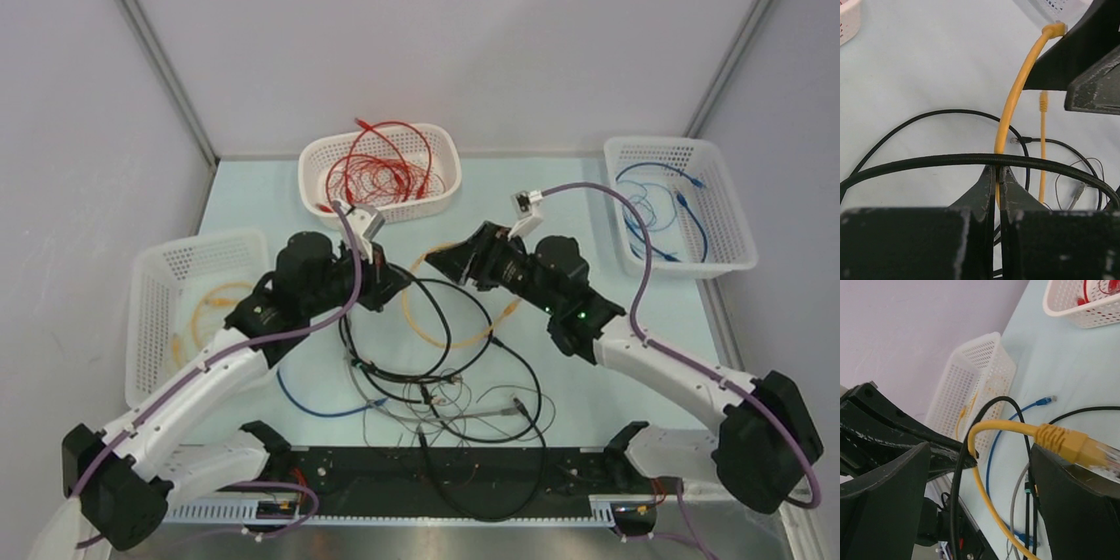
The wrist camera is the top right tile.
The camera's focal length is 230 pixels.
The depth of the point at (1078, 206) is 404 mm.
Between the point at (879, 154) and the point at (958, 66), the lens is nearest to the point at (879, 154).
From the viewpoint, the point at (941, 132) is farther than the point at (1003, 204) by approximately 305 mm.
The z-distance from the camera to the point at (861, 30) is 412 mm.
Looking through the camera, the point at (970, 82) is about 432 mm away.
The actual distance between the point at (958, 66) and the point at (1078, 206) is close to 345 mm.
